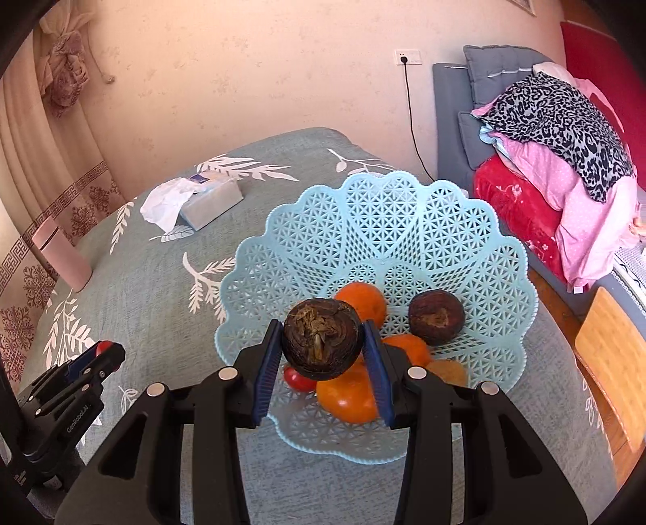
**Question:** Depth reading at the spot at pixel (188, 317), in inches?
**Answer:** 9.0 inches.

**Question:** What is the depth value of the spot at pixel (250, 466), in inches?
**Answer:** That's 4.9 inches.

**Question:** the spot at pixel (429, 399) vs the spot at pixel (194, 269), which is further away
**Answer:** The spot at pixel (194, 269), I'd say.

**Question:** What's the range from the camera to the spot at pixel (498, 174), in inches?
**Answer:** Its depth is about 37.2 inches.

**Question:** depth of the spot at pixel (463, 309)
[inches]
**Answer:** It's about 5.7 inches away.

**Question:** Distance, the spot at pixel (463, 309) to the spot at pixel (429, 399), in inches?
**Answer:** Looks like 4.2 inches.

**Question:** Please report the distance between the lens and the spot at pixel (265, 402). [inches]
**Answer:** That's 3.0 inches.

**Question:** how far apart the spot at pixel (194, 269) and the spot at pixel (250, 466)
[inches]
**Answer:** I'd say 9.0 inches.

